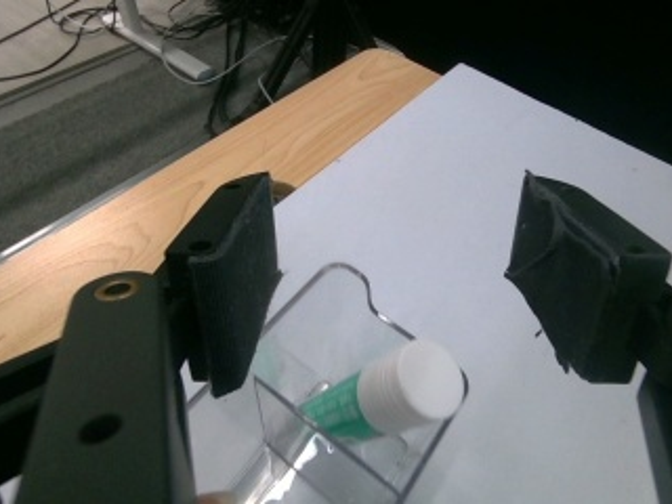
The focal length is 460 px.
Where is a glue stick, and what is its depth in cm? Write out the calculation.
Location: (404, 393)
Opposite edges: (367, 365), (403, 430)
Span in the image = √((403 - 367)² + (430 - 365)²) = 74 px
Physical span ≈ 2.3 cm
Depth = focal length · physical span / span in the image = 460 · 2.3 / 74 = 14.3 cm
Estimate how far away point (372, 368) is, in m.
0.151
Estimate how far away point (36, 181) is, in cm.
112.0
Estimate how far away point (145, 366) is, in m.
0.060
